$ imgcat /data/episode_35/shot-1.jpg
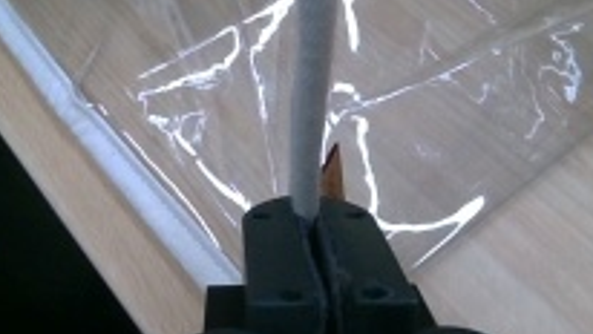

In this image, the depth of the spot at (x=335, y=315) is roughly 8.0 cm.
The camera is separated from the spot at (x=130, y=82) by 20.4 cm.
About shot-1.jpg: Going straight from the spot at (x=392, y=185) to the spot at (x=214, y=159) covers 5.3 cm.
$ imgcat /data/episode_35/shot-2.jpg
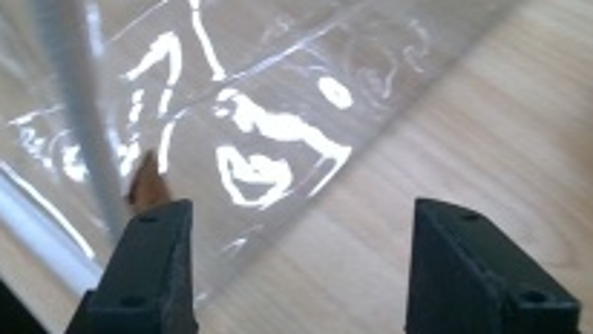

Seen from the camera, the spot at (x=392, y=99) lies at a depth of 21.8 cm.
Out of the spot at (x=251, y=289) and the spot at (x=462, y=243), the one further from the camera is the spot at (x=251, y=289).
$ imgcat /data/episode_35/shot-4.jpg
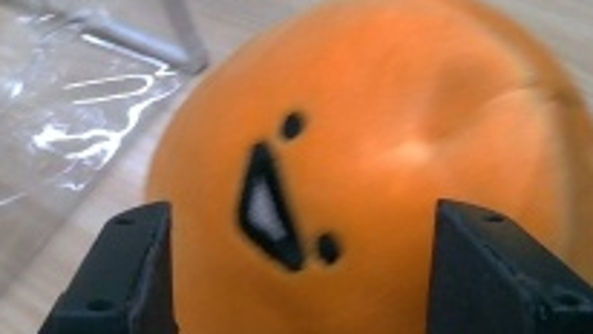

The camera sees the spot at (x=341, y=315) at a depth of 11.3 cm.
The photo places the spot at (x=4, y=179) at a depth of 26.7 cm.
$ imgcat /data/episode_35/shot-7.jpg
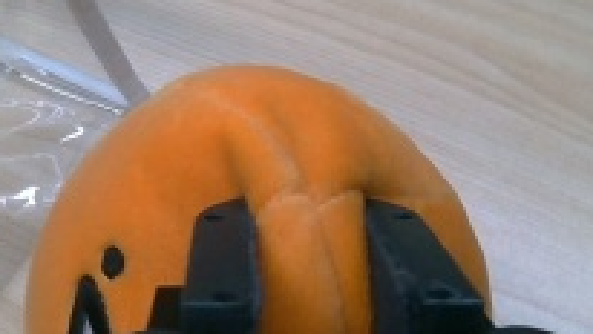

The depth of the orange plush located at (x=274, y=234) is 9.0 cm.
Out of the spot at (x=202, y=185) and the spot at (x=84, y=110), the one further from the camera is the spot at (x=84, y=110).
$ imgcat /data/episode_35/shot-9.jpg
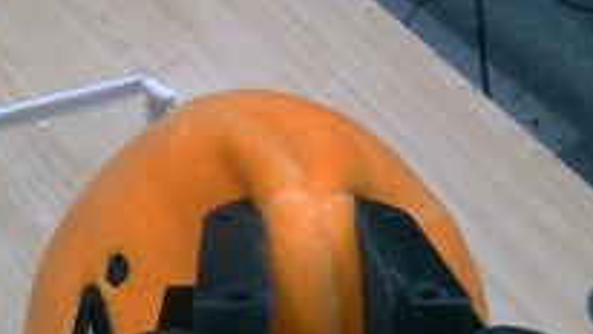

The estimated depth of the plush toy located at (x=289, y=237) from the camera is 9.0 cm.
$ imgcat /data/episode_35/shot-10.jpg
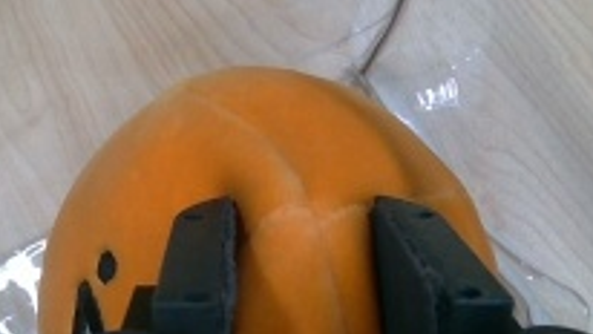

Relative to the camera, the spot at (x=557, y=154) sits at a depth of 25.2 cm.
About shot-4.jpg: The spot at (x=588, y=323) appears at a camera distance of 7.1 cm.
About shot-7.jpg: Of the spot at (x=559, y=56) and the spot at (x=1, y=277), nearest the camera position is the spot at (x=1, y=277).
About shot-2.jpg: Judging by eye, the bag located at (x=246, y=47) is 23.2 cm from the camera.
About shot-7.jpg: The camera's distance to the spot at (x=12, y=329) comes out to 22.7 cm.
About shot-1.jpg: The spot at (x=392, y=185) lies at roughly 18.0 cm from the camera.
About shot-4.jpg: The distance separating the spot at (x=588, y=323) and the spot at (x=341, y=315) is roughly 5.0 cm.
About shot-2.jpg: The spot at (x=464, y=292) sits 8.3 cm from the camera.
